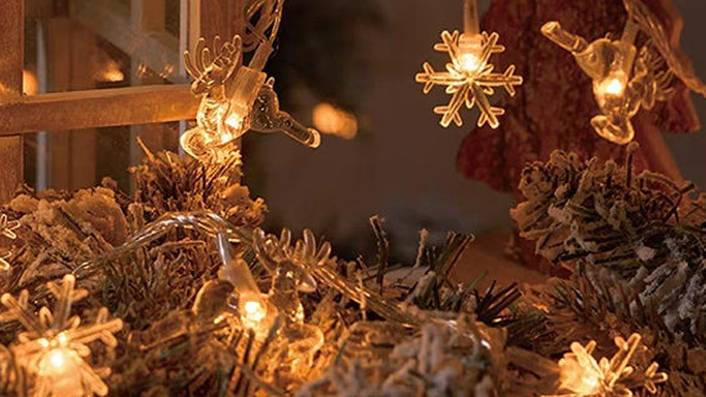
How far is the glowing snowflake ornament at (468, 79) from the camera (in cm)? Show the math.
Opposite edges: (415, 79), (522, 79)
True size ≈ 4.2 cm
Apparent size = 522 − 415 = 107 px
Focal length ≈ 4290 px
Distance from the camera = focal length × true size ÷ apparent size = 4290 × 4.2 ÷ 107 = 168.4 cm
